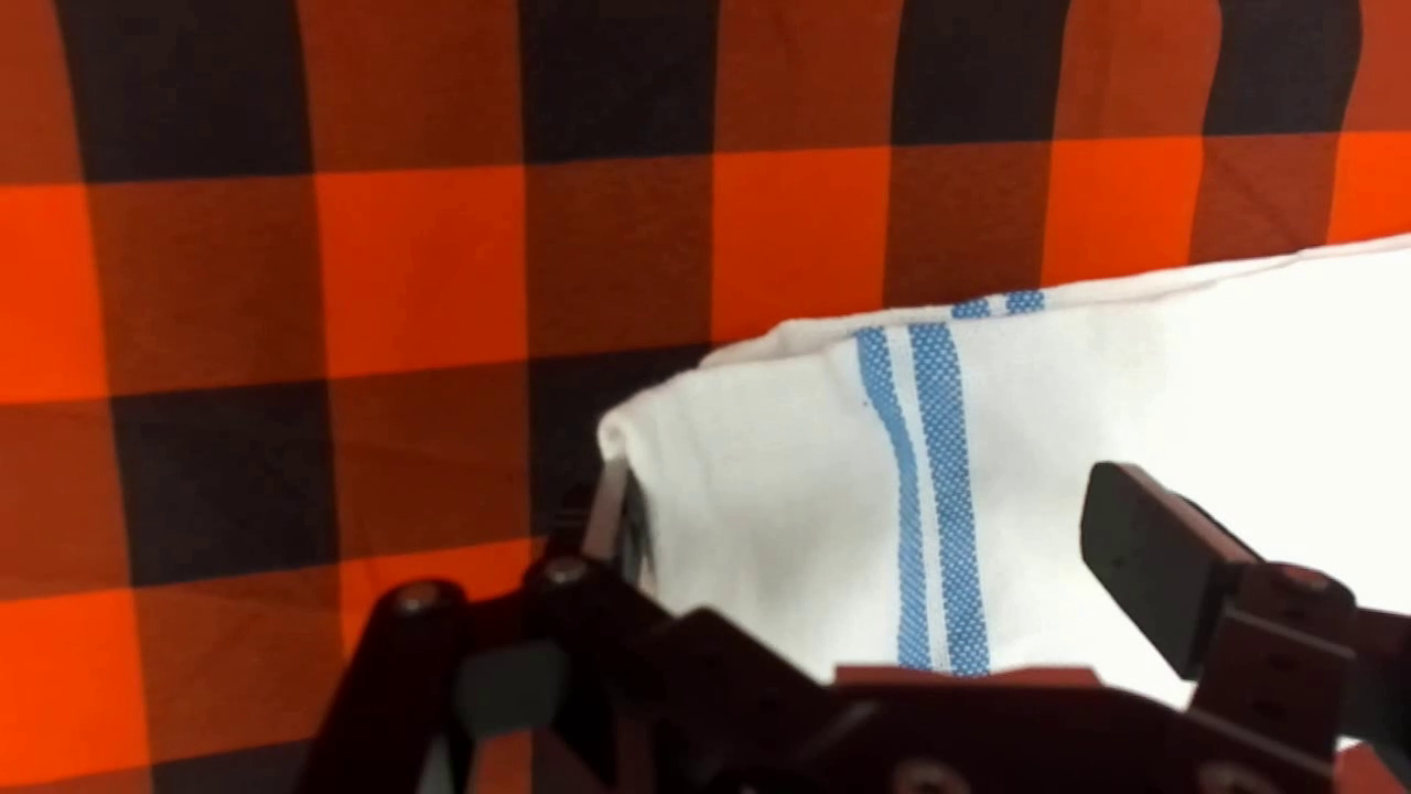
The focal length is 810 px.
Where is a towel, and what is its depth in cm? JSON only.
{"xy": [869, 450], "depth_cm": 18.1}
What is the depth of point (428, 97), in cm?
15.9
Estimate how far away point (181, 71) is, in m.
0.150
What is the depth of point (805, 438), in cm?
17.8
